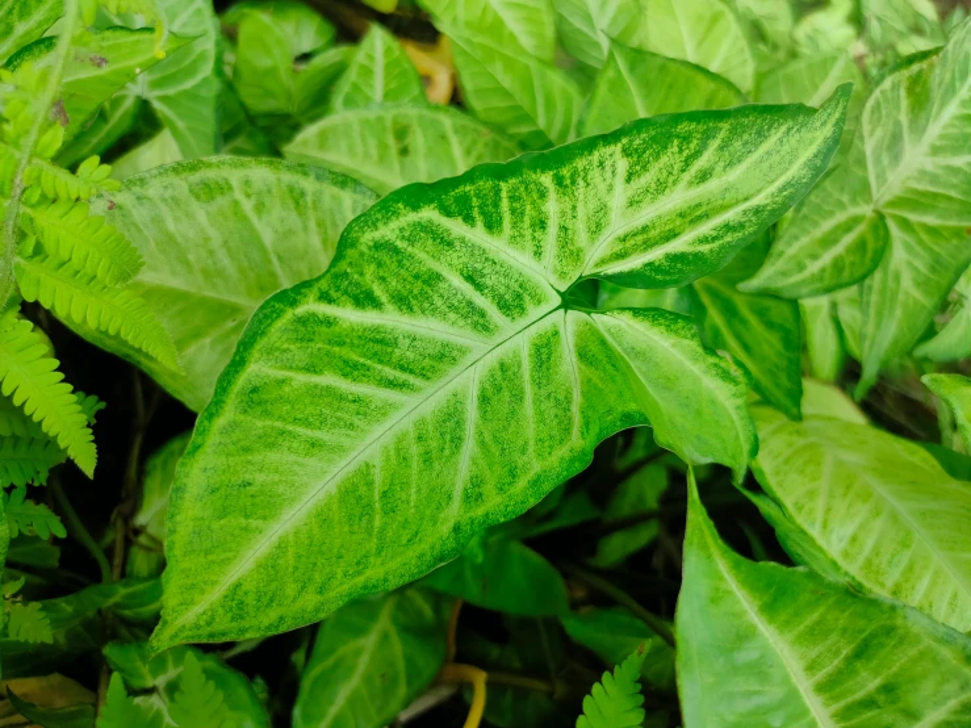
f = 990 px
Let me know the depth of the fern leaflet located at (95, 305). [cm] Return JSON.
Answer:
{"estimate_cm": 20}
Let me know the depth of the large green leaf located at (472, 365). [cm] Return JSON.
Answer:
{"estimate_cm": 21}
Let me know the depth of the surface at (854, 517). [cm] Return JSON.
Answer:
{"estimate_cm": 25}
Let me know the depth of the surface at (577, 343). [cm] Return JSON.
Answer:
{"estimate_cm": 21}
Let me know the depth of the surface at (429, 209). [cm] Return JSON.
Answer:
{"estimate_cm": 20}
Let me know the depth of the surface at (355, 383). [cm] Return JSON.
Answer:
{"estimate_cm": 20}
